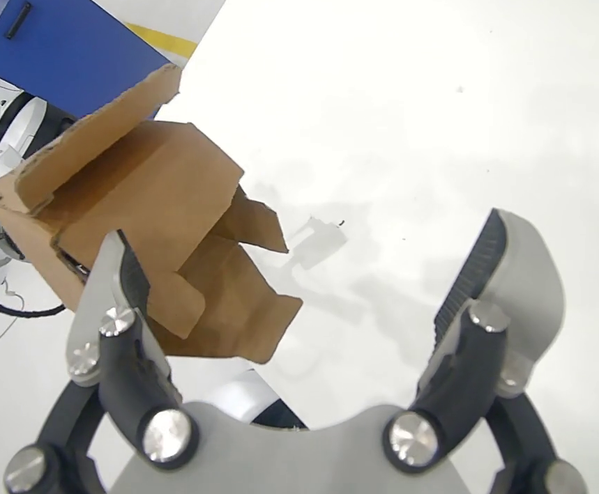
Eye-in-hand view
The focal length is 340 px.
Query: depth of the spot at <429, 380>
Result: 7.6 cm
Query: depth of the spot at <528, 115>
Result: 33.8 cm
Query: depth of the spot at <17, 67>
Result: 104.7 cm
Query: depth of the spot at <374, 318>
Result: 37.0 cm
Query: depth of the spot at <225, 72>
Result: 57.2 cm
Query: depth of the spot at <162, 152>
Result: 14.5 cm
